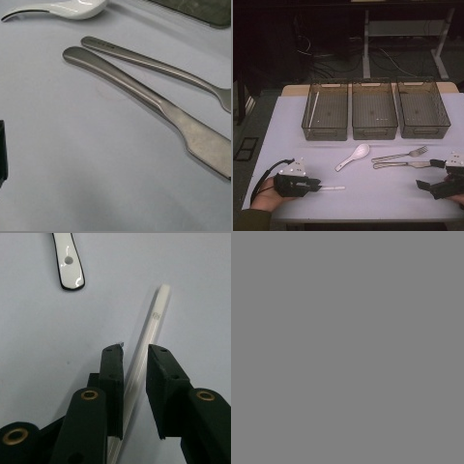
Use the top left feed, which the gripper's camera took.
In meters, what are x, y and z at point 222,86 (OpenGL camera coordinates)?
(0.073, 0.020, -0.180)

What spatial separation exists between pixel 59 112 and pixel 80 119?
1.9 centimetres

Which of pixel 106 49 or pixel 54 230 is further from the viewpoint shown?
pixel 106 49

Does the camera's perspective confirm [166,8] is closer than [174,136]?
No

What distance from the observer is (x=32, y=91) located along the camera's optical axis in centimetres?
20.7

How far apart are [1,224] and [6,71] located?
138 millimetres

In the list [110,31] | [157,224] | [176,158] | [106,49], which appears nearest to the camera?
[157,224]

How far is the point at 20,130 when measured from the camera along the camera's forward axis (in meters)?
0.183

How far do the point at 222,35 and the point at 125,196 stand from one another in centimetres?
15.2

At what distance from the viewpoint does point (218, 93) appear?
0.174 meters

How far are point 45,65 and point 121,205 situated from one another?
0.142 meters

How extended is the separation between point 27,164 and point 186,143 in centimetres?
10.1

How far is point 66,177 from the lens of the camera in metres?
0.155

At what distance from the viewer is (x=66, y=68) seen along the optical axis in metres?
0.217

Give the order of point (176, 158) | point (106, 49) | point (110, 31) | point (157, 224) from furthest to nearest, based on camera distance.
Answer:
point (110, 31) → point (106, 49) → point (176, 158) → point (157, 224)

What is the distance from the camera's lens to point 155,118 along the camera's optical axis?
0.563 feet

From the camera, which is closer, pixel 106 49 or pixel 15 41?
pixel 106 49

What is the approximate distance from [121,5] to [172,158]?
0.181 meters

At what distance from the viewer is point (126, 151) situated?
6.30 inches

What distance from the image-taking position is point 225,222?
128mm

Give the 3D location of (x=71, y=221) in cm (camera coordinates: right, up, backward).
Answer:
(-2.4, -5.7, -13.9)

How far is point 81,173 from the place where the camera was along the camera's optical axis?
0.155m

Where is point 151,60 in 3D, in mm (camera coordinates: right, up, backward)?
(28, 43, -202)
